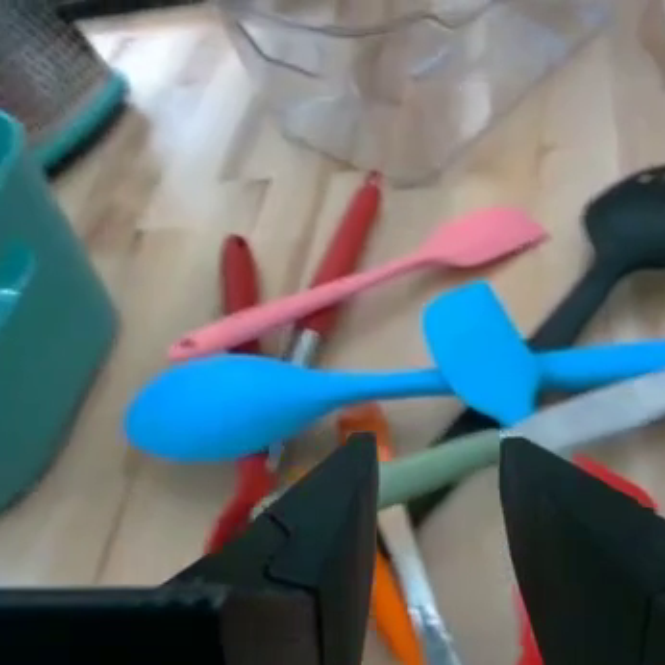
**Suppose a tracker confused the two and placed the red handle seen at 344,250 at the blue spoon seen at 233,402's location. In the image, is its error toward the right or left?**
Left

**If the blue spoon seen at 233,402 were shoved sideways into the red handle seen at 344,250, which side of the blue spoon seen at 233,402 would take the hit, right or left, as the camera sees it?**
Right

